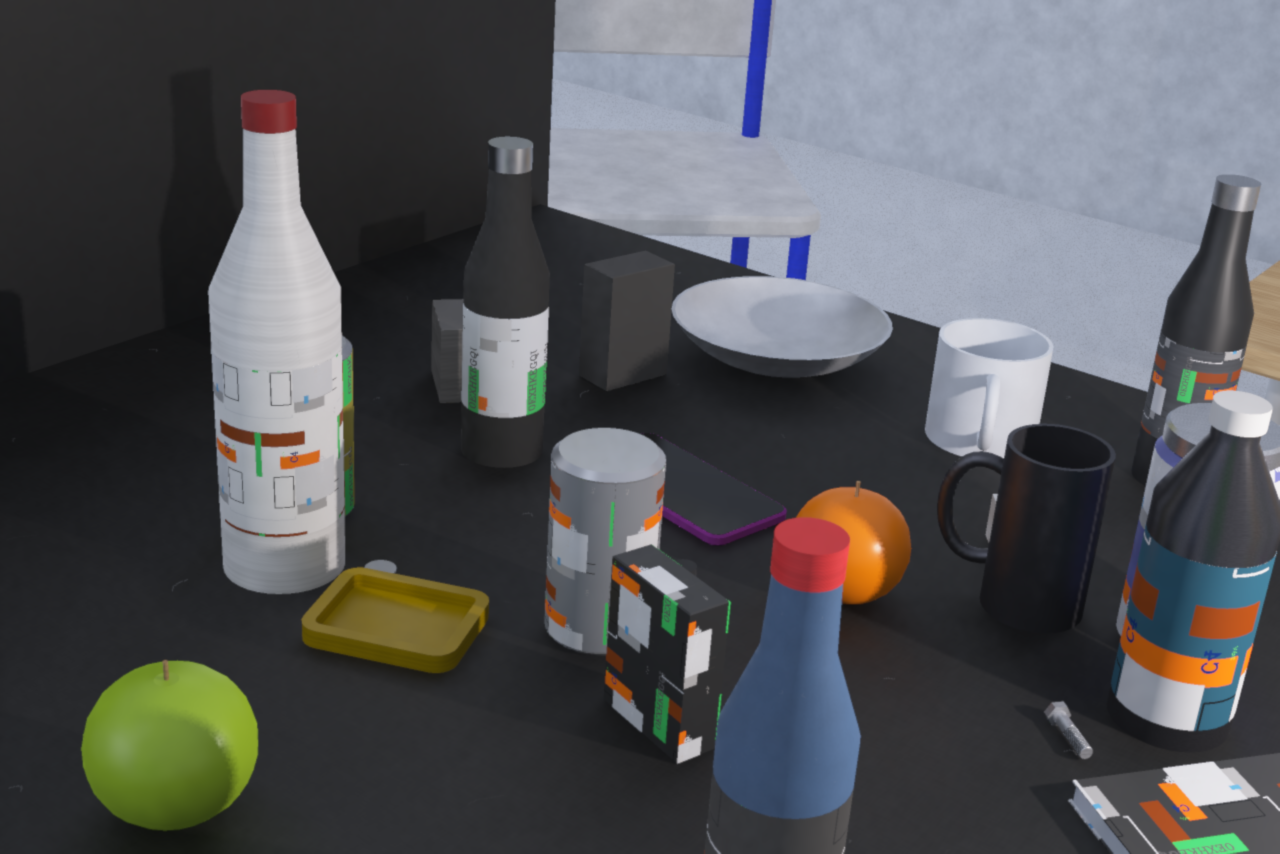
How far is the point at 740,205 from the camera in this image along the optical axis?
2.295m

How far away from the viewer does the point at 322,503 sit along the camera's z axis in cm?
101.8

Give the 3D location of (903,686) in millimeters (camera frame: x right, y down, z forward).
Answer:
(155, 152, 981)

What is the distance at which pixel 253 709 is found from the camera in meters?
0.921

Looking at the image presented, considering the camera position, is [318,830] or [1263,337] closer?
[318,830]

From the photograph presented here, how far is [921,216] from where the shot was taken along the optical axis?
379.2cm

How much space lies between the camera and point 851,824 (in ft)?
2.834

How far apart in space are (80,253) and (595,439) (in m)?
0.542

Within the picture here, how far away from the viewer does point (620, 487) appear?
36.91 inches

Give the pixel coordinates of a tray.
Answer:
(396, 619)

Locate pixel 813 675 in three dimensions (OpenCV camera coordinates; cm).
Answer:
(7.0, 10.0, 67.1)

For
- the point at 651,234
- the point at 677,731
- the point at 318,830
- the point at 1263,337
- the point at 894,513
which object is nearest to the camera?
the point at 318,830

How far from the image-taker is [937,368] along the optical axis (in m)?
1.268

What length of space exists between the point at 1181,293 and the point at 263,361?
0.641 metres

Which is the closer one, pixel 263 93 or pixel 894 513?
pixel 263 93

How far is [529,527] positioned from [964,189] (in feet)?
10.061

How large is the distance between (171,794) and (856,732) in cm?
32.9

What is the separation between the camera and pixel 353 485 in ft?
3.674
